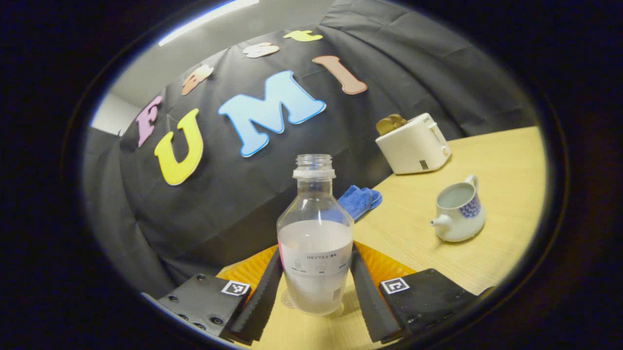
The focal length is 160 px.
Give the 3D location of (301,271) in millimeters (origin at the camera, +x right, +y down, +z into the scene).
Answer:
(-8, 80, 99)

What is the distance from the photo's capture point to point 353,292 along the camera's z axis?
164 mm

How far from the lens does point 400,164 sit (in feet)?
1.543

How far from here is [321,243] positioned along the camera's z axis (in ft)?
0.320

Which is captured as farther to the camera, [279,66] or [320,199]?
[279,66]

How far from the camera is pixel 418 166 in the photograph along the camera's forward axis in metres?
0.394

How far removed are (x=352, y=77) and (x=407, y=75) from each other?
1.004 feet

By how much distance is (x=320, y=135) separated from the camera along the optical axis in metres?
0.539

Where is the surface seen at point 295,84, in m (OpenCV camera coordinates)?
(-0.065, -0.436, 0.527)

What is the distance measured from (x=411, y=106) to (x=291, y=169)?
2.008 feet

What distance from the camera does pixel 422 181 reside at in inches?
15.00

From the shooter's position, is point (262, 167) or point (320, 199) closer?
point (320, 199)

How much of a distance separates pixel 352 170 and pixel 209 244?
713 millimetres

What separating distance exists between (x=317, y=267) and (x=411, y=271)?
70 mm

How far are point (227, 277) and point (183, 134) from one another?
2.465 ft

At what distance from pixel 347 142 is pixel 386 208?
0.303m

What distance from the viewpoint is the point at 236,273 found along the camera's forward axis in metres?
0.083

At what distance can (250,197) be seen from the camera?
1.766 feet

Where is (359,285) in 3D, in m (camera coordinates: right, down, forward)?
(0.035, 0.087, 0.083)

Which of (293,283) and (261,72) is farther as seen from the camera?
(261,72)

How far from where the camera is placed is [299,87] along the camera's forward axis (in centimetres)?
52.8
